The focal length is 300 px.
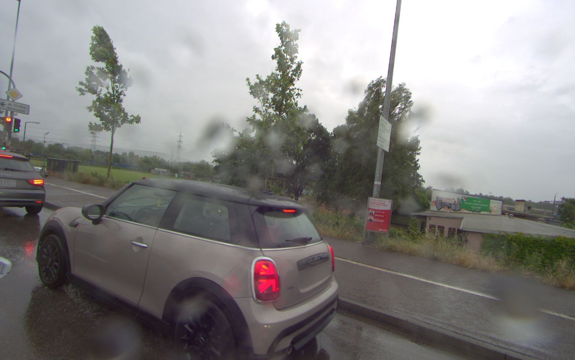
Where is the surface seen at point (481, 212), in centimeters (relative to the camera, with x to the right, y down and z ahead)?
(3128, 380, 4804)

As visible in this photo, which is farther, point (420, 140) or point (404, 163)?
point (404, 163)

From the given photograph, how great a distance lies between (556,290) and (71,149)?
82.9 feet

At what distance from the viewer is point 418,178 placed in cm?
5047

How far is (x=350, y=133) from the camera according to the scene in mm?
32806

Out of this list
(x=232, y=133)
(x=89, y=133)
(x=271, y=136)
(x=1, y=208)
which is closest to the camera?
(x=1, y=208)

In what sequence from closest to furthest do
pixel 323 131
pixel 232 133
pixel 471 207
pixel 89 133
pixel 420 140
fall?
pixel 89 133 → pixel 420 140 → pixel 323 131 → pixel 232 133 → pixel 471 207

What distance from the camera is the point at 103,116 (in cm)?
1697

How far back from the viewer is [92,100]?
17.3m

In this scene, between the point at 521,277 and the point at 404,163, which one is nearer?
the point at 521,277

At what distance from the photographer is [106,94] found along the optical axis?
17.3 metres

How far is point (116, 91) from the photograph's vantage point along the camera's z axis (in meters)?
17.1

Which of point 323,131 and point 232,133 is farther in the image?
point 232,133

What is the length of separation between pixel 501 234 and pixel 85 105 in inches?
1064

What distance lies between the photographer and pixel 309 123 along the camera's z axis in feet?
34.8

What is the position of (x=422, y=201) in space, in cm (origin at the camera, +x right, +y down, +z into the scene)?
(2271, 216, 5026)

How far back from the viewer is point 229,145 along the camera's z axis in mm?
44174

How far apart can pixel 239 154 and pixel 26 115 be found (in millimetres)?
25782

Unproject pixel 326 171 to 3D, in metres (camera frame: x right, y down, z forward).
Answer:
(5.71, -2.51, 45.23)

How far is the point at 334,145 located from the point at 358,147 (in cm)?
684

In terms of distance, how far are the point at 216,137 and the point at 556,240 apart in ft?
128

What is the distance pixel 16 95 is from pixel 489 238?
95.6 ft

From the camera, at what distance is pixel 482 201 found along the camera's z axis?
4802 centimetres
